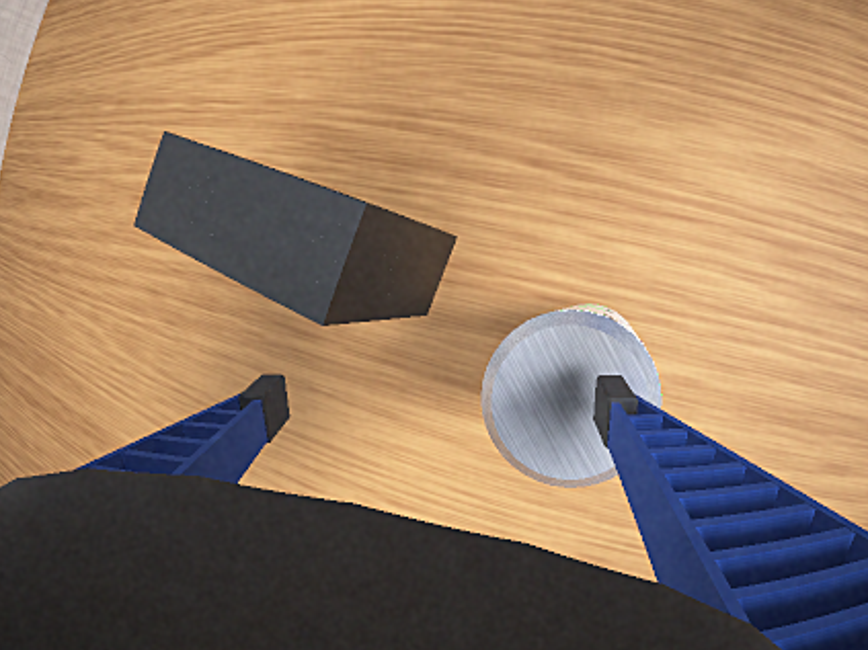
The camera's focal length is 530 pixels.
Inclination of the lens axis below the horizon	71 degrees
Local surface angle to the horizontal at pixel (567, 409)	0 degrees
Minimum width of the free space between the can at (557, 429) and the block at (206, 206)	6.4 cm
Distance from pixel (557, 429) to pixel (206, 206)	16.6 cm
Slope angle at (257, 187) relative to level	0 degrees
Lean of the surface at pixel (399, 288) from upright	0 degrees
